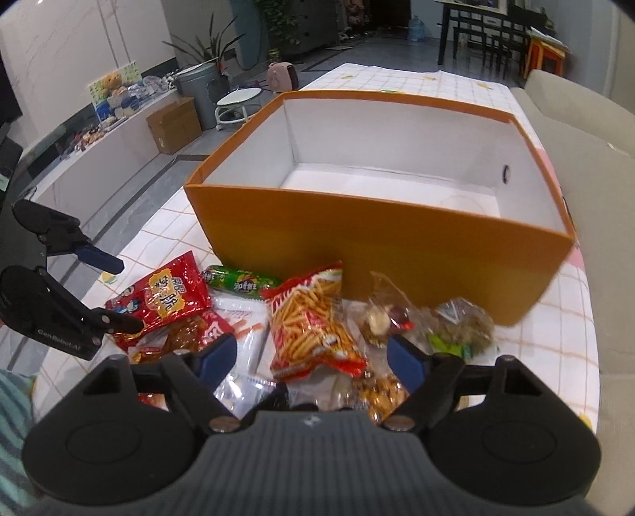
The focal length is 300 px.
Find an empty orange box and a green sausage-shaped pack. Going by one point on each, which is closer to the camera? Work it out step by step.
Empty orange box: pixel (397, 238), depth ≈ 18.8 cm
Green sausage-shaped pack: pixel (238, 280), depth ≈ 26.8 cm
Comparison: 18.8 < 26.8
Closer to the camera: empty orange box
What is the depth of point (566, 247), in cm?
14.0
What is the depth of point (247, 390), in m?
0.196
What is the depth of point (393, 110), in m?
0.309
